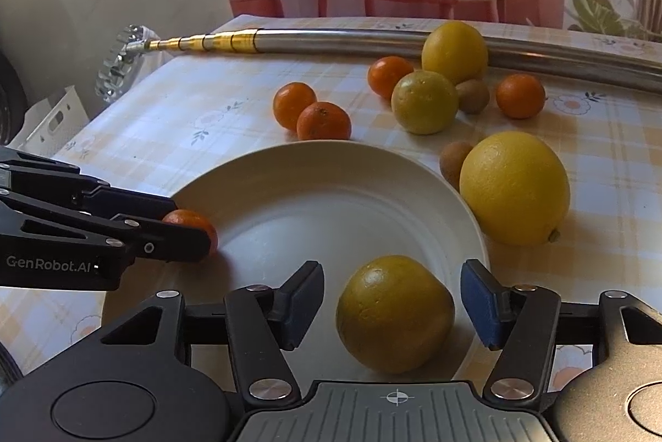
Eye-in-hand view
In a selfie-style mirrored version of this photo, is the orange at (519,94) on the left side?
1: no
2: yes

2

If we cropped this photo down to only its left half, would the lemon at (513,181) still be in it?
1: no
2: yes

1

With pixel columns counted from the left edge, is the orange at (519,94)'s column minus the centre column negative or positive?
1: positive
2: negative

1

Suppose a fan blew on the lemon at (513,181) from the side that faces the centre of the picture. Which way would it get pushed, left or right?
1: left
2: right

2

Sorting objects by depth in ascending order, with depth measured from the camera, which comes last, the orange at (519,94) or the lemon at (513,181)?
1: the lemon
2: the orange

2

